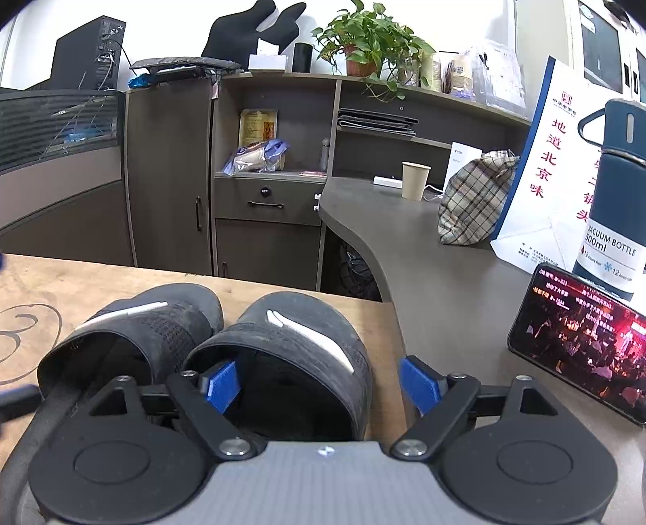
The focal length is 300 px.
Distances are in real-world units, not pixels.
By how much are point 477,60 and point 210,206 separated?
1.119 metres

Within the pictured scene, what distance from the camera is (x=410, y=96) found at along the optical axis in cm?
90.2

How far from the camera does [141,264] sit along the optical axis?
1.157 meters

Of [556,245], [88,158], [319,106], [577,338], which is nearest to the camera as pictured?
[577,338]

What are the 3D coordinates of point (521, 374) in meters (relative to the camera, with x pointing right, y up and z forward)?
(0.149, -0.066, 0.186)

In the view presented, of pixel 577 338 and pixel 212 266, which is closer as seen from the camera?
pixel 577 338

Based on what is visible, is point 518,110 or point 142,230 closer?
point 518,110

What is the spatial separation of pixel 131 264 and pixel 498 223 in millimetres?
1353

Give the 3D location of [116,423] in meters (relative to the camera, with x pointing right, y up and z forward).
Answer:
(-0.051, -0.033, 0.055)

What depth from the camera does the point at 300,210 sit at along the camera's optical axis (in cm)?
100.5

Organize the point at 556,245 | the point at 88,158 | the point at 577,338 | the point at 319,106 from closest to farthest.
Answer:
the point at 577,338
the point at 556,245
the point at 88,158
the point at 319,106

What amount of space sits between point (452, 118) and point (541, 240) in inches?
39.15

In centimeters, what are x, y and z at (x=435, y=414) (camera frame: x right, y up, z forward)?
(2.9, -3.4, 7.0)

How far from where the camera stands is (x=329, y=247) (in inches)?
43.52

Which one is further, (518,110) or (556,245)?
(518,110)

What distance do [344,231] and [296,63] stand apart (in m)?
0.781

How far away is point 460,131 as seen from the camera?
1.064 m

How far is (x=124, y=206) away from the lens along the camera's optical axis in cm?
103.1

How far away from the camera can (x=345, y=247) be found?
3.809ft

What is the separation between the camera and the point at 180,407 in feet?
0.234

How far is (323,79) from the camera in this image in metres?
0.828

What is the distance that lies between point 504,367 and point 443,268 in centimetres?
17.7

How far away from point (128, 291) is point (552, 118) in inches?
22.19
